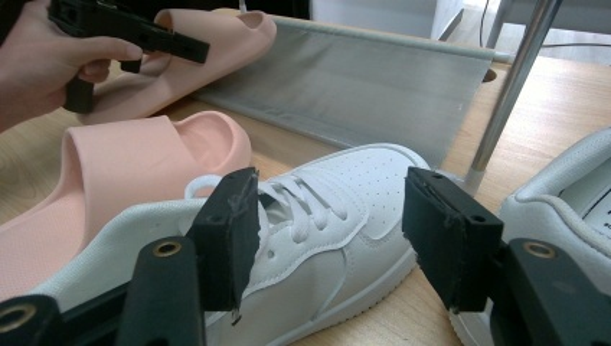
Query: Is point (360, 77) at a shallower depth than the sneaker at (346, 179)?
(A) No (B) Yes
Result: (A)
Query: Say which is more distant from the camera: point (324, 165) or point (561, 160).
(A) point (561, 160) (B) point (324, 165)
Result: (B)
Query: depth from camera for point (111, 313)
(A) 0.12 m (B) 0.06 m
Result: (B)
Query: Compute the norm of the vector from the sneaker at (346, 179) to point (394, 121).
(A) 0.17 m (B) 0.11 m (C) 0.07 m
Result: (A)
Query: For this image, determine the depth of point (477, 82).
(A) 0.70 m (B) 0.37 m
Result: (B)
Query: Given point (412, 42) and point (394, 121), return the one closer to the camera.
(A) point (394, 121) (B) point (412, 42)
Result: (A)
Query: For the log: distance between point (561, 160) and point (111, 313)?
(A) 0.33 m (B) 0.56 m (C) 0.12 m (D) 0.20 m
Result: (D)
